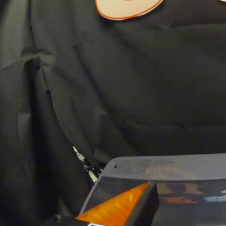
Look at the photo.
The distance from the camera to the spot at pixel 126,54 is 63.2 centimetres.
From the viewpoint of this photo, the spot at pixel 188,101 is 59.2 centimetres away.
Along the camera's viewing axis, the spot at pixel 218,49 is 46.7 centimetres out.
